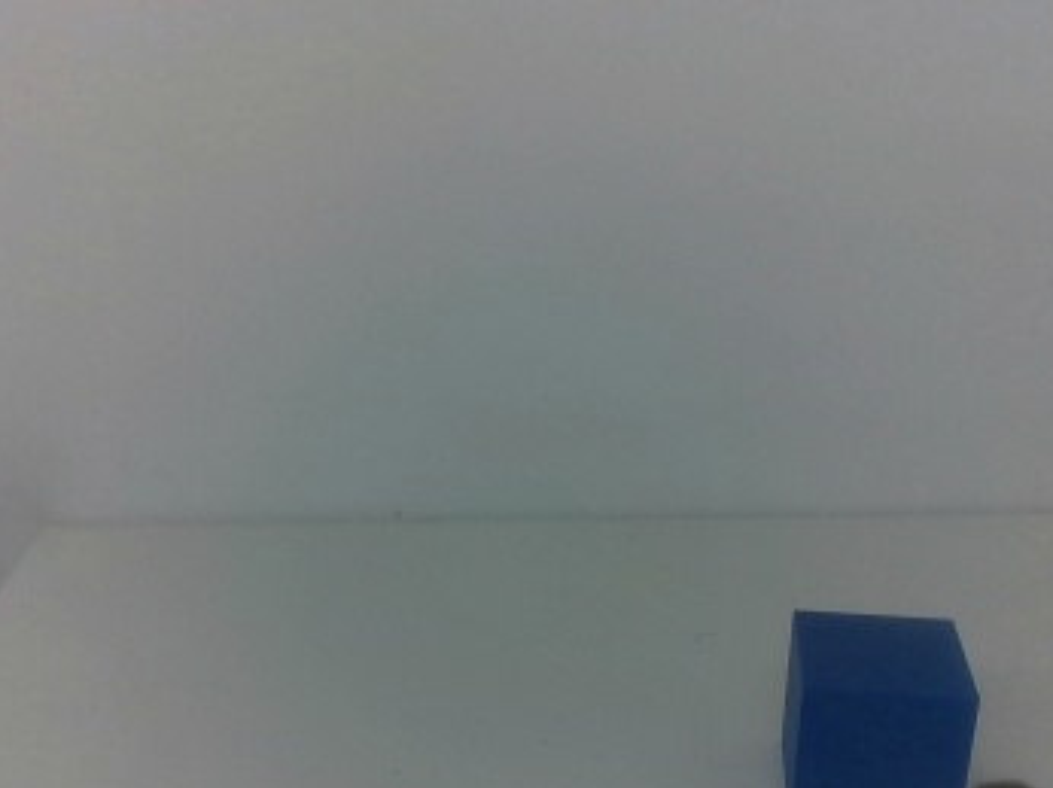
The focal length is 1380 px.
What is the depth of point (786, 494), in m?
0.642
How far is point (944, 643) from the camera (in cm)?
43.1
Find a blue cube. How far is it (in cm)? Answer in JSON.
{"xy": [881, 701], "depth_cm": 40.6}
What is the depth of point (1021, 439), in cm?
62.9
